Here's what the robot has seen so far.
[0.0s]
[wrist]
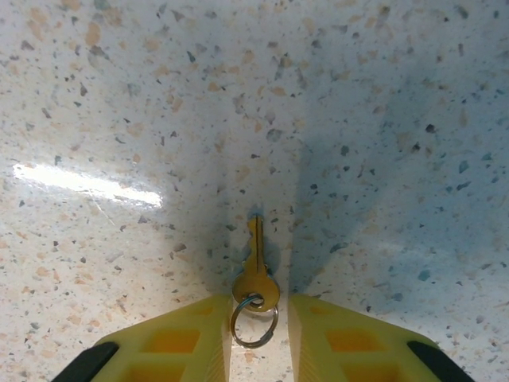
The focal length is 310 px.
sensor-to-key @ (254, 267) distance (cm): 8.7
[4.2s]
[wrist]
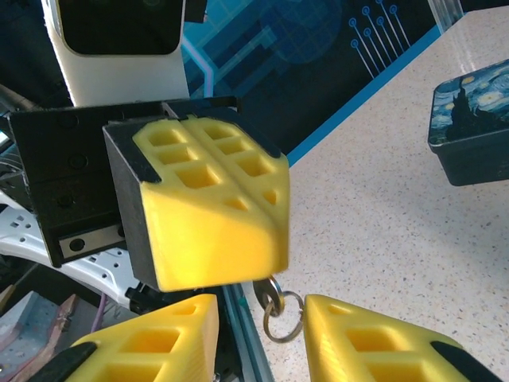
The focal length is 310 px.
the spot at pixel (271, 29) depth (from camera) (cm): 64.1
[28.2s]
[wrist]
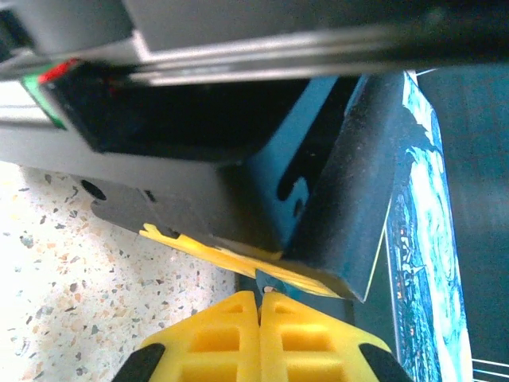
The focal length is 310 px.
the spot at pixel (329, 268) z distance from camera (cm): 4.3
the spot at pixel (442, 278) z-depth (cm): 16.1
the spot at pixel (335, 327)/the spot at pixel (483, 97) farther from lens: spot at pixel (483, 97)
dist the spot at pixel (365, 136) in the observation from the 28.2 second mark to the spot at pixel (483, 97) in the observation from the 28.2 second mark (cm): 55.6
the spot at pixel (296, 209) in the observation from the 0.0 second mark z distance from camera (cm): 8.2
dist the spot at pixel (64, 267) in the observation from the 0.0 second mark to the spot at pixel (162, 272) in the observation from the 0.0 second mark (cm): 2.8
